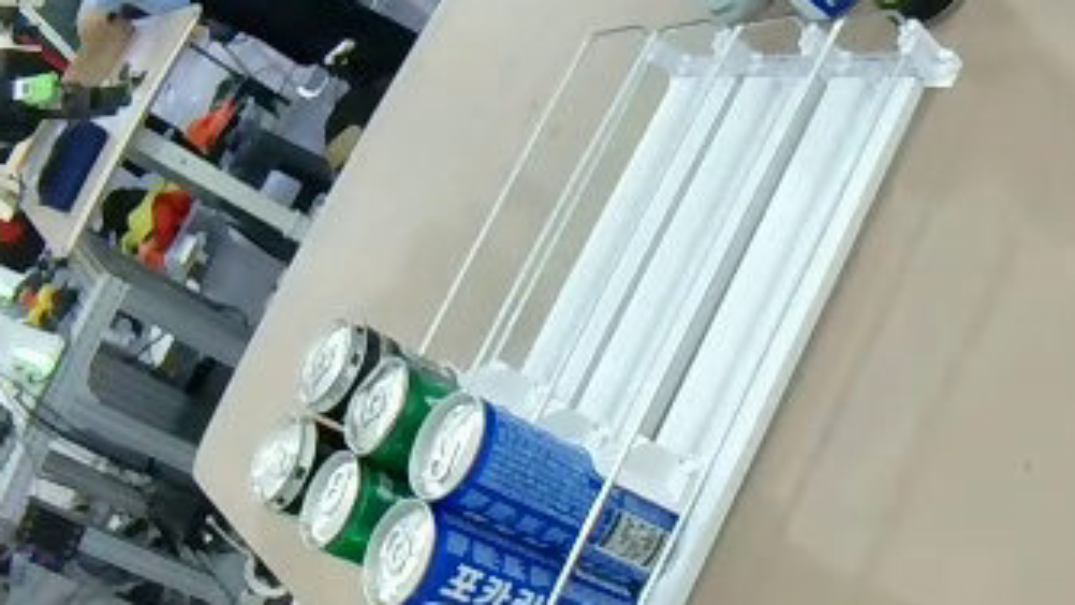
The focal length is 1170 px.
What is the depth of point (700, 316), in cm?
64.7
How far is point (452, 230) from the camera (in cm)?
91.0
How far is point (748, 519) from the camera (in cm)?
56.9
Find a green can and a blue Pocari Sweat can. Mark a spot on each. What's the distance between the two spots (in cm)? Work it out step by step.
Green can: pixel (352, 497), depth: about 55.0 cm
Blue Pocari Sweat can: pixel (523, 481), depth: about 50.9 cm
Offset in the image plane: about 9.2 cm
Depth offset = 55.0 - 50.9 = 4.1 cm
Straight-line distance = sqrt(offset in the image plane^2 + depth offset^2) = sqrt(9.2^2 + 4.1^2) = 10.1 cm
